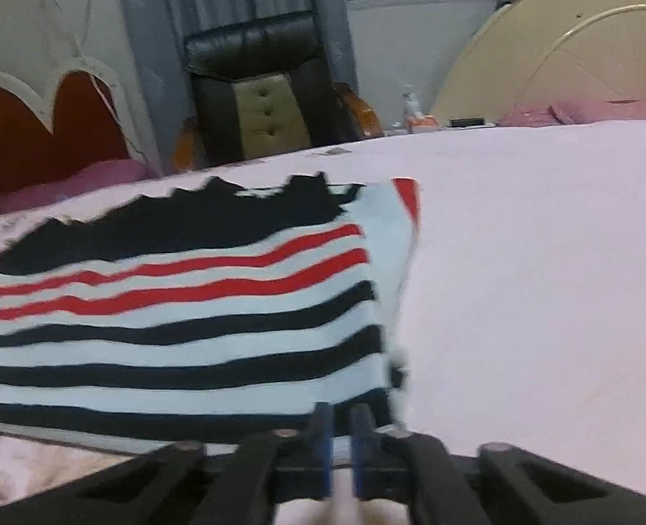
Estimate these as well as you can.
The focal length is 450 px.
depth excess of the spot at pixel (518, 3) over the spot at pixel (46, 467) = 1106 millimetres
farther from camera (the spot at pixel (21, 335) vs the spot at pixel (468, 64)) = the spot at pixel (468, 64)
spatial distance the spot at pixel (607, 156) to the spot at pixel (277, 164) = 354 millimetres
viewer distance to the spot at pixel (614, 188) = 344 millimetres
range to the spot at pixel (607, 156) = 397 millimetres
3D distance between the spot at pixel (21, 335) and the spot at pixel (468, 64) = 1602 millimetres
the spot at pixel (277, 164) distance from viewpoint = 485 millimetres
